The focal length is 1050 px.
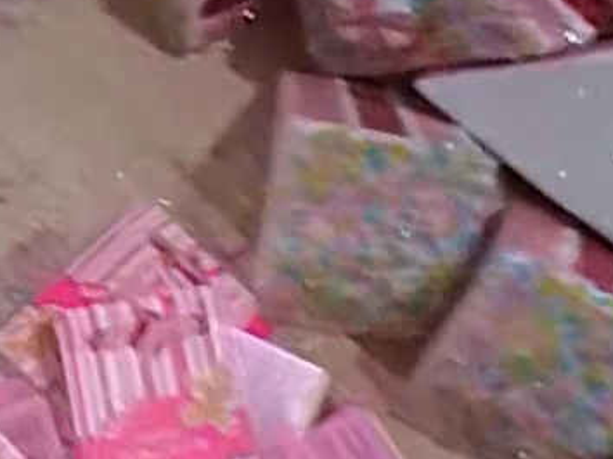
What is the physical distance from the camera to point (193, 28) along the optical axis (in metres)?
0.326

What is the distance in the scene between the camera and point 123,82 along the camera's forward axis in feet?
1.090

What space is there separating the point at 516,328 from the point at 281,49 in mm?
134

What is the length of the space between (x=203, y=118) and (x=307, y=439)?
113mm

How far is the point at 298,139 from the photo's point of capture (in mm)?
259

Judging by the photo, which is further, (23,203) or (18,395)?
(23,203)

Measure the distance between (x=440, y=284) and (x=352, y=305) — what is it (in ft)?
0.081

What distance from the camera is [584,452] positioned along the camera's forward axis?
0.873 ft

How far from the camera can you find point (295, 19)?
341 mm

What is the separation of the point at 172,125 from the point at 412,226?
9.9 cm

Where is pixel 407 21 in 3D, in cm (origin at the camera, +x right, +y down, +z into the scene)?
(2.6, -5.4, 28.3)

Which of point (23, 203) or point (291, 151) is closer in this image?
point (291, 151)

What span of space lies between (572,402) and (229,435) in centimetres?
8.5

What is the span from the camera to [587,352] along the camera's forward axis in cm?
25.2

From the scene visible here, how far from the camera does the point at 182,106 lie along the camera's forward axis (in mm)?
332

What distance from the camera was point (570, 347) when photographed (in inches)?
9.94

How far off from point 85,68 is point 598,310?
0.176 meters

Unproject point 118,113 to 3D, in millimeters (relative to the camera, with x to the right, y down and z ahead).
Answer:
(-59, -36, 327)

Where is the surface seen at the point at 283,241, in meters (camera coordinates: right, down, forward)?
(-0.006, 0.003, 0.273)

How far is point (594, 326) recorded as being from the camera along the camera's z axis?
9.84 inches
